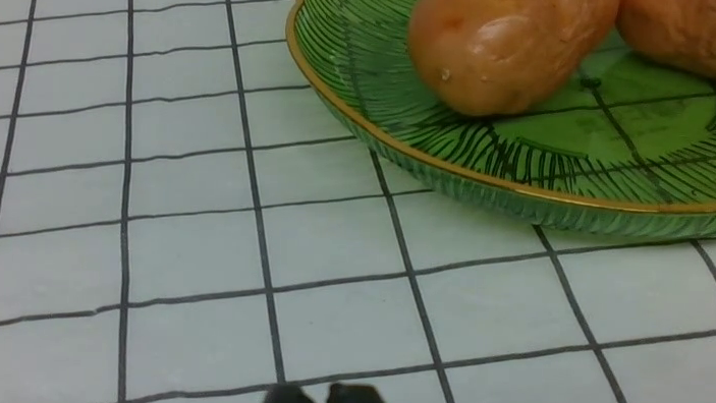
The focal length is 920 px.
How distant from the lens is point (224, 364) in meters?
0.278

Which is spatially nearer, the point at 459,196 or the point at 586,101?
the point at 459,196

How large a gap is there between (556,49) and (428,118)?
0.184 ft

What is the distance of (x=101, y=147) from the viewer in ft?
1.182

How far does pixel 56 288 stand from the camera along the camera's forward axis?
0.301m

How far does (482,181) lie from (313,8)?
135 mm

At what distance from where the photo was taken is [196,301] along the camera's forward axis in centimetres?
29.8

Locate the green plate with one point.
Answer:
[562,198]

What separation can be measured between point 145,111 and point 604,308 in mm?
199

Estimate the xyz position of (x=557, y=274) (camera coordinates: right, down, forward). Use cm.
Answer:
(6.5, 2.4, 30.7)

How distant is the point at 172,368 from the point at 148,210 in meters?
0.076

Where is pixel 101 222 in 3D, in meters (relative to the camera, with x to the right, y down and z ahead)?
(-0.093, 0.008, 0.327)

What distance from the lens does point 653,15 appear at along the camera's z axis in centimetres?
36.8

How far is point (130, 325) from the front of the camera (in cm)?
29.0

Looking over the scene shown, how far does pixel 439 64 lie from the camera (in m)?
0.335

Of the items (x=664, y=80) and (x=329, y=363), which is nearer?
(x=329, y=363)

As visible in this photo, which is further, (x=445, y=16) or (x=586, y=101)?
(x=586, y=101)

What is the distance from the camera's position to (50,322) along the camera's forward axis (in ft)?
0.952
